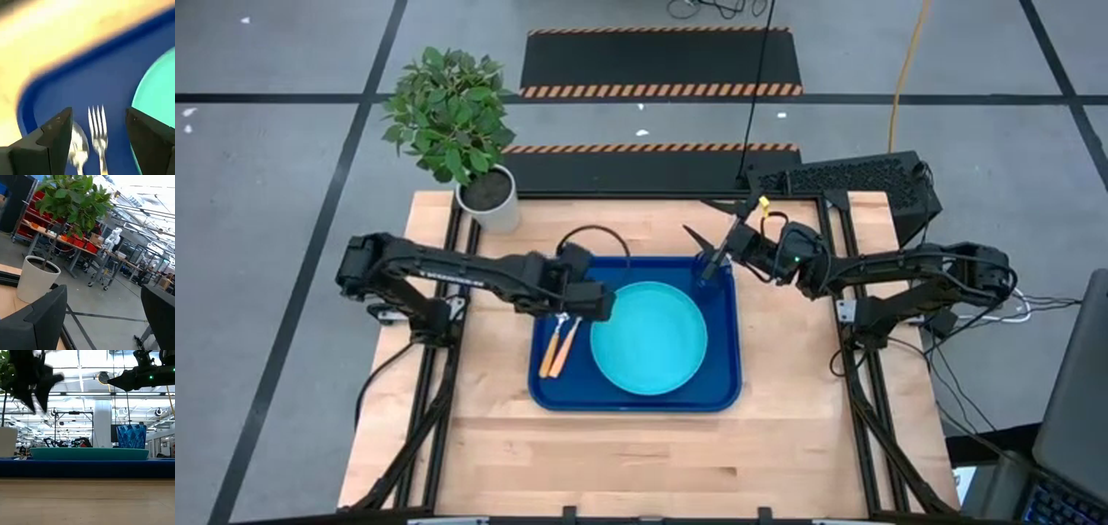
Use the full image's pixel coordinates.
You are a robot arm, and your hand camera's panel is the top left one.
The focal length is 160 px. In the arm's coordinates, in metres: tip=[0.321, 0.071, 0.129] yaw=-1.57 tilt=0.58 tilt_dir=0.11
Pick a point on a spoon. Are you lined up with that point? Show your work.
Spoon: pixel (77, 143)
Where the gripper would land: (98, 121)
Gap right in the image ≈ -0.031 m
Gap up in the image ≈ -0.032 m
Image right, in the arm's axes = (cos(yaw), sin(yaw)) = (cos(-1.57), sin(-1.57)) = (0.001, -1.000)
Image up, in the arm's axes = (-sin(yaw), cos(yaw)) = (1.000, 0.001)
Move = gap right × image right + gap up × image up = -0.031 × (0.001, -1.000) + (-0.032) × (1.000, 0.001) = (-0.032, 0.031) m
New position = tip + move = (0.321, 0.071) + (-0.032, 0.031) = (0.289, 0.102) m
Distance to move = √((-0.032)² + 0.031²) = 0.045 m
Lined up (within 0.02 m)? 0.045 ≥ 0.02, so no
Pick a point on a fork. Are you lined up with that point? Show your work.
Fork: pixel (97, 127)
Where the gripper would land: (98, 121)
Gap right in the image ≈ -0.001 m
Gap up in the image ≈ -0.009 m
Image right, in the arm's axes = (cos(yaw), sin(yaw)) = (cos(-1.57), sin(-1.57)) = (0.001, -1.000)
Image up, in the arm's axes = (-sin(yaw), cos(yaw)) = (1.000, 0.001)
Move = gap right × image right + gap up × image up = -0.001 × (0.001, -1.000) + (-0.009) × (1.000, 0.001) = (-0.009, 0.001) m
New position = tip + move = (0.321, 0.071) + (-0.009, 0.001) = (0.312, 0.072) m
Distance to move = √((-0.009)² + 0.001²) = 0.009 m
Lined up (within 0.02 m)? 0.009 < 0.02, so yes
